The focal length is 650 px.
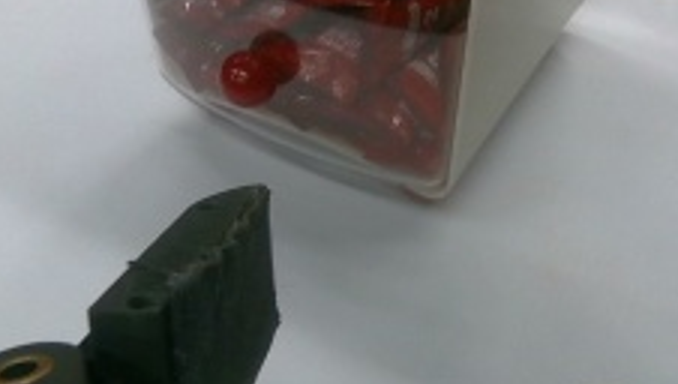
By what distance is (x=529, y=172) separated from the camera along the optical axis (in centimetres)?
24.7

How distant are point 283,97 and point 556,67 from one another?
0.146 meters

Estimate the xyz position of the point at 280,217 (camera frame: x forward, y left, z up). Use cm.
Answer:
(23.5, 1.9, -0.9)

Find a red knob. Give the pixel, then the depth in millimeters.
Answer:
[256,73], 196 millimeters

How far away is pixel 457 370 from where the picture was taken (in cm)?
19.1

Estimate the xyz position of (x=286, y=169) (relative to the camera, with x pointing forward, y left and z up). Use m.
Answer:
(0.251, 0.019, 0.009)

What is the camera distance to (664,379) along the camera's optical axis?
0.185 meters

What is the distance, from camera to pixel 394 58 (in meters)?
0.186

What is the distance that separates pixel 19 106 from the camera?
282 mm

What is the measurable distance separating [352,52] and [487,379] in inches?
4.10

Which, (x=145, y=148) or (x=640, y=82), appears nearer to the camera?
(x=145, y=148)

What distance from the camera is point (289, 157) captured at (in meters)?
0.255

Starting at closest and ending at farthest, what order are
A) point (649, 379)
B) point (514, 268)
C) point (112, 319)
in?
1. point (112, 319)
2. point (649, 379)
3. point (514, 268)

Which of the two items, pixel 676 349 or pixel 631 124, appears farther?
pixel 631 124

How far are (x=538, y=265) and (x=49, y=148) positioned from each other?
18.7cm

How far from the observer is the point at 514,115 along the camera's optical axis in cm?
27.0

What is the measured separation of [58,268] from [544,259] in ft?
0.524

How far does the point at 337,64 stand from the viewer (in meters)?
0.198
